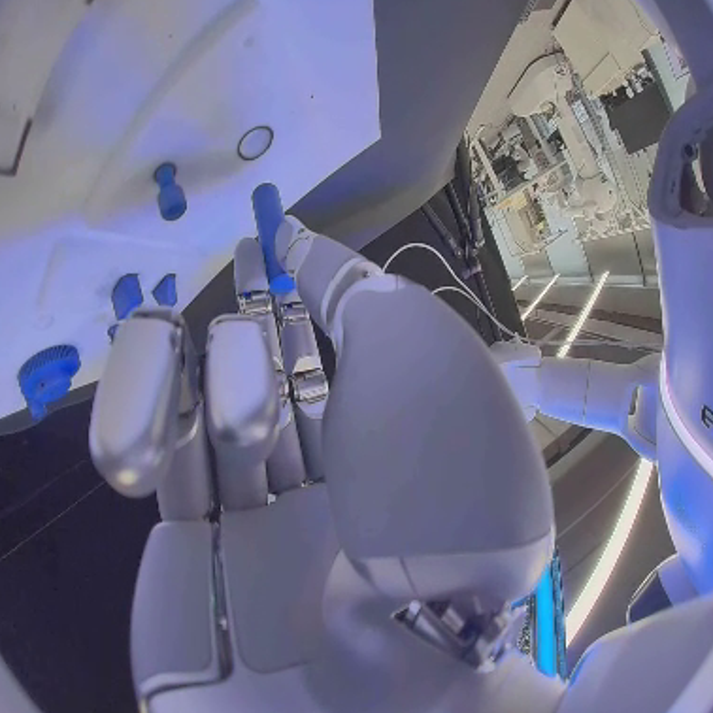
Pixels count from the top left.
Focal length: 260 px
(1) What distance separates the small standing blue peg at [168, 189] from the camera? In centimetres, please. Digits only.
Solution: 8.3
(2) Checking: how far is the spot at pixel [414, 183] from my camera right now? In centimetres, please. Digits only.
Solution: 38.1
(3) Camera distance of the spot at pixel [331, 180]? In centimetres, please. Digits only.
Solution: 21.5
(4) Ranking the spot at pixel [432, 165] and the spot at pixel [393, 87] by distance from the camera, which comes out farther?
Solution: spot at pixel [432, 165]
